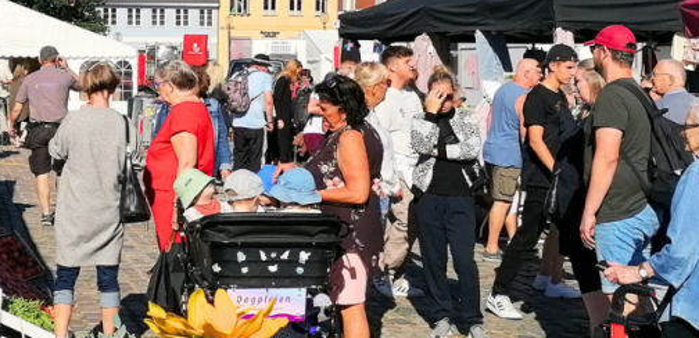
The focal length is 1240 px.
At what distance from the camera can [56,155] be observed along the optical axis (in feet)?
22.2

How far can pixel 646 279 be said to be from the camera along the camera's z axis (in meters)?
5.97

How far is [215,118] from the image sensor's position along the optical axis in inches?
533

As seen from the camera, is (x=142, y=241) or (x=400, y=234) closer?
(x=400, y=234)

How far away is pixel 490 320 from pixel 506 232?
402 centimetres

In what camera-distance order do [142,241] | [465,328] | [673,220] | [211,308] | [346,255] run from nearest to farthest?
[211,308] < [673,220] < [346,255] < [465,328] < [142,241]

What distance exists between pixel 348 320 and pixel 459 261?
5.71ft

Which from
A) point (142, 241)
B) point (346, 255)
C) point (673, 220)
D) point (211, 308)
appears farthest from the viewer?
point (142, 241)

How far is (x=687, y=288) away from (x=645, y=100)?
6.45ft

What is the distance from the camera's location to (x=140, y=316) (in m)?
8.52

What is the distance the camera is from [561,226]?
26.3ft

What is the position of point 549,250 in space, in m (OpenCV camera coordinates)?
(1.60, 0.64, 10.30)

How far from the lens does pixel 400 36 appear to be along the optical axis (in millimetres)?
13787

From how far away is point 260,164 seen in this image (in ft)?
58.9

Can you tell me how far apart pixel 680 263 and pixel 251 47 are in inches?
2637

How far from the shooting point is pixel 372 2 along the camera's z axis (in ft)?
197

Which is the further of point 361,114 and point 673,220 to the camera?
point 361,114

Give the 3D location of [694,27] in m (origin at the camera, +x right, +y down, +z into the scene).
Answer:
(2.41, -1.01, 8.97)

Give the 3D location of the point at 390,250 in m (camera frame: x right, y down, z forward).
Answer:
(0.31, 0.62, 9.79)

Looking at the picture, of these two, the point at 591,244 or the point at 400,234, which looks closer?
the point at 591,244

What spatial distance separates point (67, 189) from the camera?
6.75 m

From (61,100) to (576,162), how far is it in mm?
8063

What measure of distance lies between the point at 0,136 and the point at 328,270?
76.9 ft
